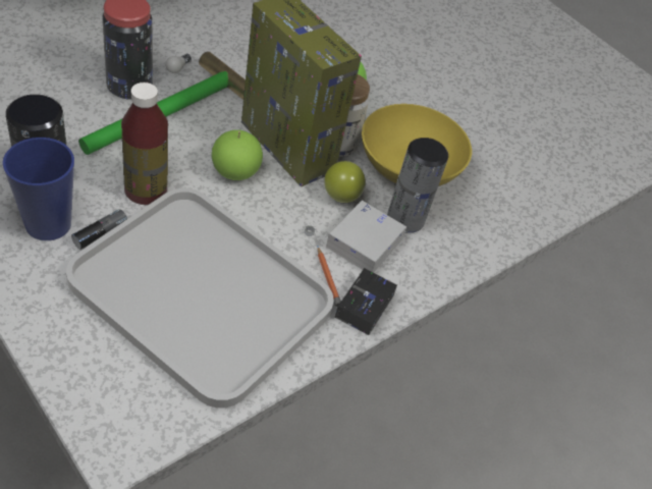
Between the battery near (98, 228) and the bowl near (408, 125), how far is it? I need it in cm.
48.5 cm
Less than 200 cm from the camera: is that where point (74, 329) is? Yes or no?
Yes
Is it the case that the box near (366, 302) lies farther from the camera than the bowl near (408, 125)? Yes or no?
No
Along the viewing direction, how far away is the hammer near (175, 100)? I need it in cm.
118.7 cm
